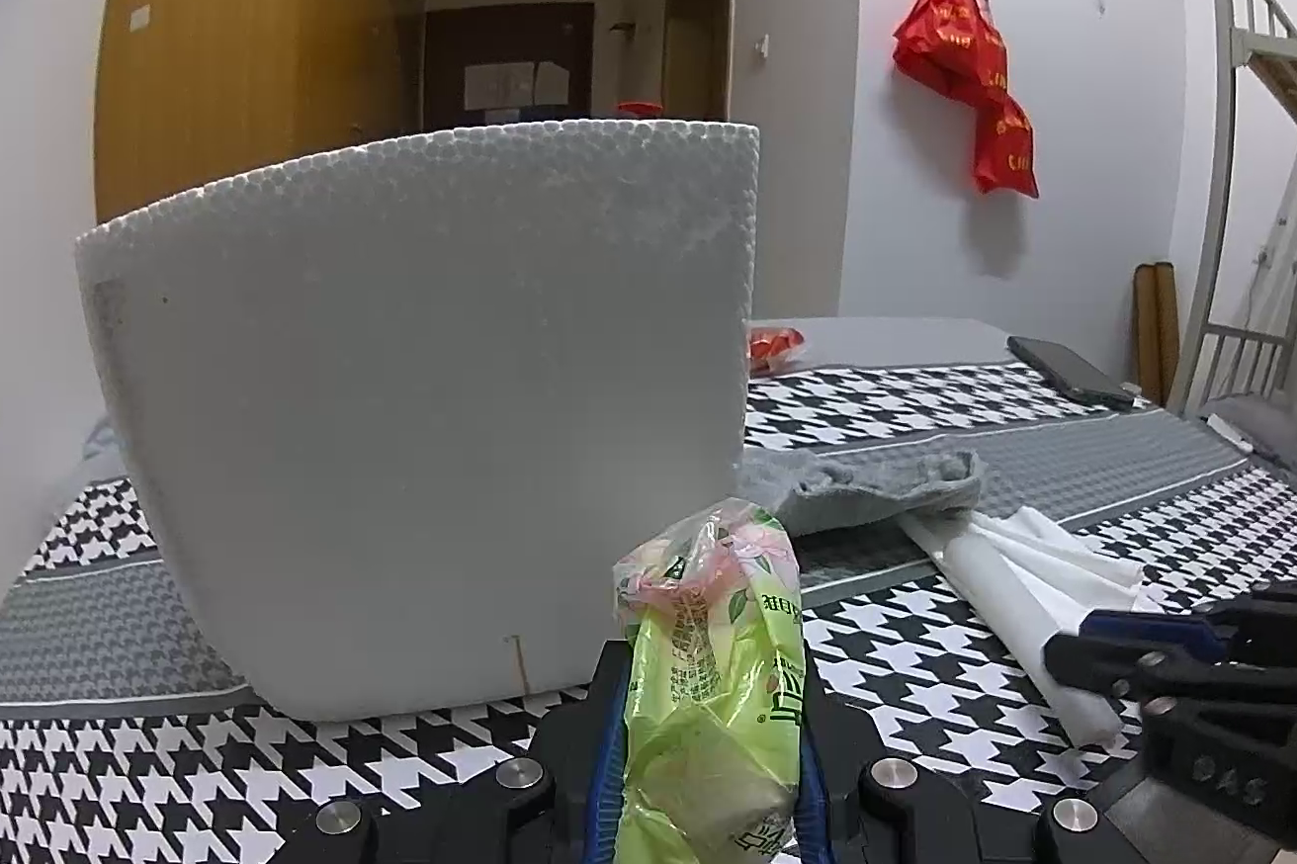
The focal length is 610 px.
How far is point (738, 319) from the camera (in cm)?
14.4
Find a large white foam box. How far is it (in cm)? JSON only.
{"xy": [410, 386], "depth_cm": 12.3}
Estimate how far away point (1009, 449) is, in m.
0.360
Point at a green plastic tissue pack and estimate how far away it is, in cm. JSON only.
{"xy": [707, 599], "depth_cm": 11.0}
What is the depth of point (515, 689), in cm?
17.8
